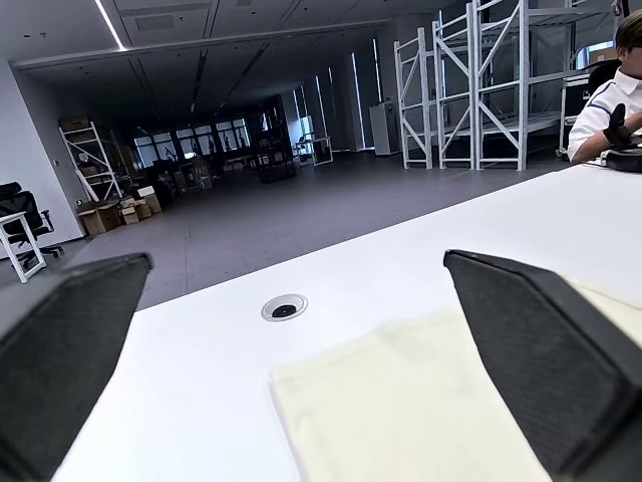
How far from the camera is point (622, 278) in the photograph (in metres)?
0.325

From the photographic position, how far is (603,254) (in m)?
0.379

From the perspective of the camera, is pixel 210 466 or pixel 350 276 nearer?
pixel 210 466

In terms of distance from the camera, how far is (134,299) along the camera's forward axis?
86 millimetres

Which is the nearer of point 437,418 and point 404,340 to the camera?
point 437,418

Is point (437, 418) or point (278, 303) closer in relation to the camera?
point (437, 418)

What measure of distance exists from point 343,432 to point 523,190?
2.227 ft

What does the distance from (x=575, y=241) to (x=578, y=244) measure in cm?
1.2

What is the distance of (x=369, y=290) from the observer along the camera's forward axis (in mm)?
415

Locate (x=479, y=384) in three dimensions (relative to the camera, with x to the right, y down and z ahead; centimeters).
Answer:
(12.6, 10.2, 23.8)

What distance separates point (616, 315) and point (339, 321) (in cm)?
26.1

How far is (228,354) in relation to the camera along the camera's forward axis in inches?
13.55

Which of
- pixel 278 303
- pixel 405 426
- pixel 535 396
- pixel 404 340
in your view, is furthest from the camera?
pixel 278 303

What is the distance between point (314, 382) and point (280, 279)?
0.806 ft

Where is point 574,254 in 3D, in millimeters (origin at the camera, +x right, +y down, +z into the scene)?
(332, 1, 394)

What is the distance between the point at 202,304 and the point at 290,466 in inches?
12.53

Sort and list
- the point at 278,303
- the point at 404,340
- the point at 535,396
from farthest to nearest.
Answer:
the point at 278,303
the point at 404,340
the point at 535,396

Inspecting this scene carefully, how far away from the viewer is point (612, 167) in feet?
2.392

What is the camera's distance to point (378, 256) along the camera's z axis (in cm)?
50.7

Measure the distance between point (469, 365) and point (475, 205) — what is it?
1.518 feet

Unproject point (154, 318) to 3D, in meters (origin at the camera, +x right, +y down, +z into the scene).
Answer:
(-0.247, 0.098, 0.458)

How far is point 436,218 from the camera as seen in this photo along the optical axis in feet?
2.007

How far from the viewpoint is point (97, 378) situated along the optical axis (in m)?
0.068
